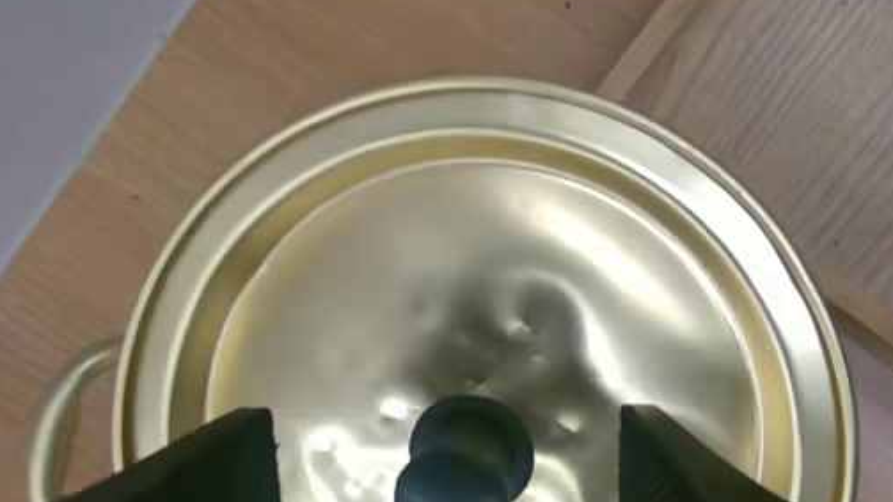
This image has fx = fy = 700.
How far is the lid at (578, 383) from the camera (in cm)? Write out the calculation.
Real span ≈ 15.1 cm
Edges: (119, 383), (847, 383)
Apparent span = 847 - 119 = 728 px
Depth = focal length × real span / apparent span = 700 × 15.1 / 728 = 14.5 cm
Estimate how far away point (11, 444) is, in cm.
25.0
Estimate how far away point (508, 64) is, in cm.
23.9
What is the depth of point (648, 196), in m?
0.138
